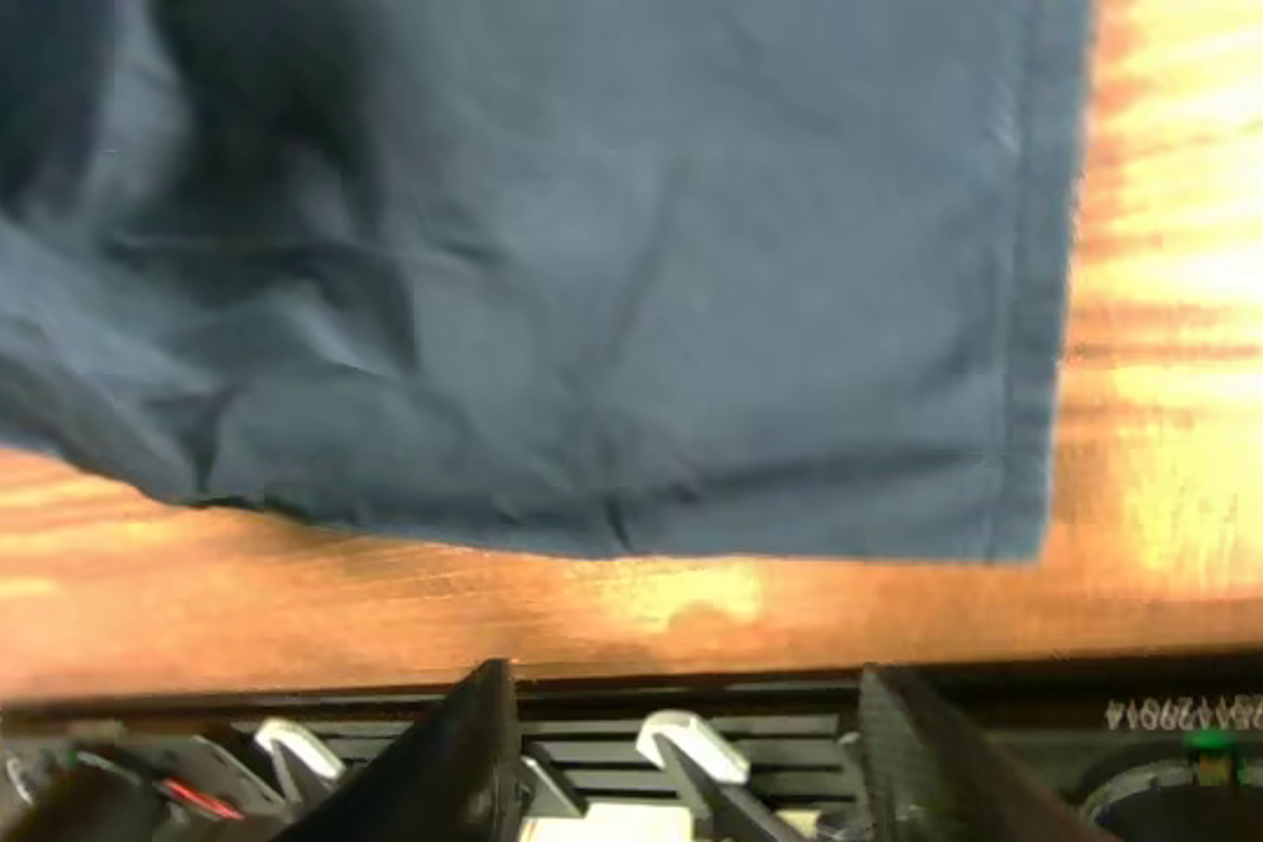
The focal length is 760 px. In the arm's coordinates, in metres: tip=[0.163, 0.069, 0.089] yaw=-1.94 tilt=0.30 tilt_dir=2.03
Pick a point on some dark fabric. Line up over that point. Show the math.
Dark fabric: pixel (560, 277)
Spot straight below the gripper: (800, 306)
Error right in the picture ≈ -0.059 m
Error up in the picture ≈ 0.001 m
Picture right, in the arm's axes = (cos(yaw), sin(yaw)) = (cos(-1.94), sin(-1.94)) = (-0.361, -0.933)
Picture up, in the arm's axes = (-sin(yaw), cos(yaw)) = (0.933, -0.361)
Move = error right * picture right + error up * picture up = -0.059 * (-0.361, -0.933) + 0.001 * (0.933, -0.361) = (0.022, 0.055) m
Target = tip + move = (0.163, 0.069) + (0.022, 0.055) = (0.185, 0.124) m
Distance to move = sqrt(0.022^2 + 0.055^2) = 0.059 m
Lined up already (within 0.02 m)? 0.059 >= 0.02, so no
